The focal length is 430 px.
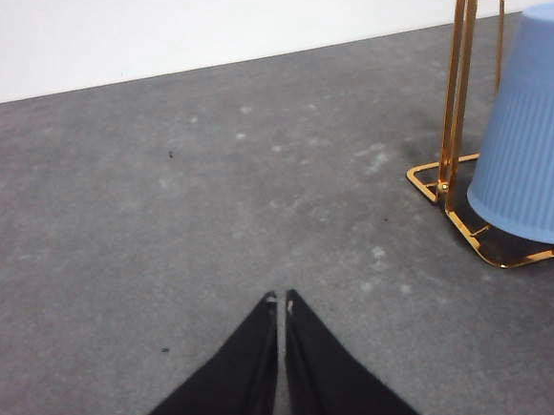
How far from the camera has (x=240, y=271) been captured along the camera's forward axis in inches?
11.87

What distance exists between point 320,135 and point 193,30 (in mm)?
326

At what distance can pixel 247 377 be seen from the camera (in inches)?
3.17

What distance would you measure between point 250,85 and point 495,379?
0.48 meters

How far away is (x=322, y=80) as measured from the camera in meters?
0.58

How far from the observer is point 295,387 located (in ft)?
0.34

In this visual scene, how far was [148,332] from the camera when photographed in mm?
267

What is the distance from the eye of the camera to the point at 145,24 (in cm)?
63.3

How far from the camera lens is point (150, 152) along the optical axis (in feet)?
1.52

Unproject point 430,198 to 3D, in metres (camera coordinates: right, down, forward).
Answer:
(0.121, -0.007, 0.342)

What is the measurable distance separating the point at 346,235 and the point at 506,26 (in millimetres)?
571

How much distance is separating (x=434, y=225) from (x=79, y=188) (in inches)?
12.64

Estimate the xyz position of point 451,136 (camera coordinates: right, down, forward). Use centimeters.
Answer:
(11.9, -4.8, 29.6)

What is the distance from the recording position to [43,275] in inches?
12.67

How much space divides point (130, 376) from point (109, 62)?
54.0 centimetres

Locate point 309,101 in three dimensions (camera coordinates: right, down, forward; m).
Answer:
(0.040, -0.130, 0.528)

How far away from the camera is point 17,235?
36.7 centimetres

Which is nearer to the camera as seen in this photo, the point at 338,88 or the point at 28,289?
the point at 28,289

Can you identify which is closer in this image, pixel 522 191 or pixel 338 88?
pixel 522 191

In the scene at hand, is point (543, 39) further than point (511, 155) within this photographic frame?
No

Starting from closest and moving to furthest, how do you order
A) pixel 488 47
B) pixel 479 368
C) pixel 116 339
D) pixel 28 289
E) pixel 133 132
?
pixel 479 368, pixel 116 339, pixel 28 289, pixel 133 132, pixel 488 47

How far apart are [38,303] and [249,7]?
52.3 centimetres

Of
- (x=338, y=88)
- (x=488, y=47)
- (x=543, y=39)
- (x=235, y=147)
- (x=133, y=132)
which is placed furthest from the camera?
(x=488, y=47)
